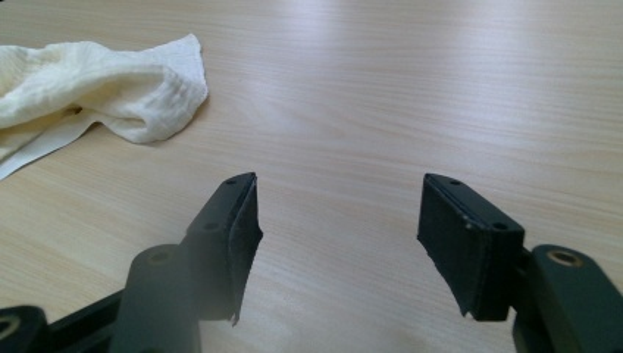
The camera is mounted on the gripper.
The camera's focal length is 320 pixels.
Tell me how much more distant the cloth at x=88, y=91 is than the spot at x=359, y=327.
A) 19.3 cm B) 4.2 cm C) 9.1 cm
C) 9.1 cm
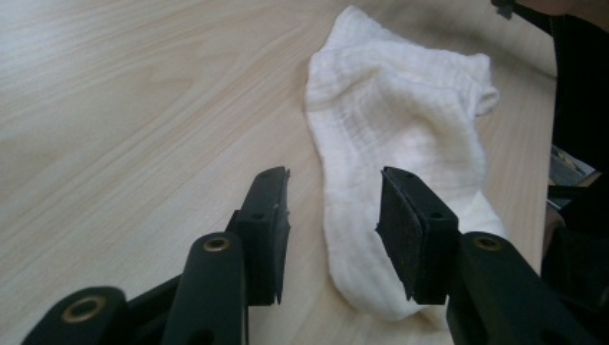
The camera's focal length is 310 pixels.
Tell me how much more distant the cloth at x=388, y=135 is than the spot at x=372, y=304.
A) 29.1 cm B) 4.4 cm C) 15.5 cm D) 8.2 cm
B) 4.4 cm
